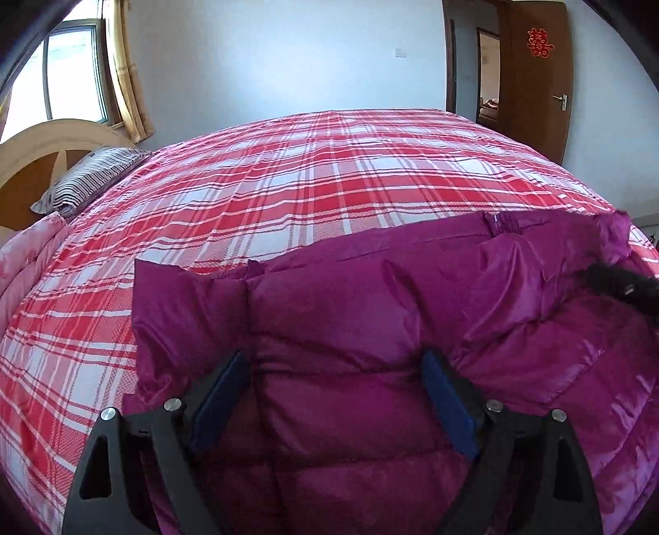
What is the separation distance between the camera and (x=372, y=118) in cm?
73.3

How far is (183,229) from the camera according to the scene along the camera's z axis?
27.4 centimetres

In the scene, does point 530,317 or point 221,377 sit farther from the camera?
point 530,317

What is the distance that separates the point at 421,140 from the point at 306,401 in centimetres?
54.8

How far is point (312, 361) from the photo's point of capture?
127mm

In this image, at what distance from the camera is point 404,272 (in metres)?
0.136

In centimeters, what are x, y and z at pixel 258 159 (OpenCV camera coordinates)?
(-14.7, -24.7, 44.5)

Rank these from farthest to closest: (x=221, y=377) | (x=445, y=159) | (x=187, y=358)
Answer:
(x=445, y=159) → (x=187, y=358) → (x=221, y=377)

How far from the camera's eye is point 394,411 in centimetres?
10.8

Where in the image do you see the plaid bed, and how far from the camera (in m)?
[288,185], 0.323 m

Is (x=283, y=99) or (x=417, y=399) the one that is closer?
(x=417, y=399)

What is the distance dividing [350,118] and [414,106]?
4.739 feet

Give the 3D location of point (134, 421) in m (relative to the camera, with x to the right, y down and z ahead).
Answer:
(-0.069, 0.048, 0.058)

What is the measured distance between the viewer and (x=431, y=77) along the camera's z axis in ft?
4.789

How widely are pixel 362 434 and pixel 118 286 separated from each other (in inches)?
11.16

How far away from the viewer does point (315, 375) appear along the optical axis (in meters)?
0.125

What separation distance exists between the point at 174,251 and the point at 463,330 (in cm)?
28.1

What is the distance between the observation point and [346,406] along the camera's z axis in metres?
0.113
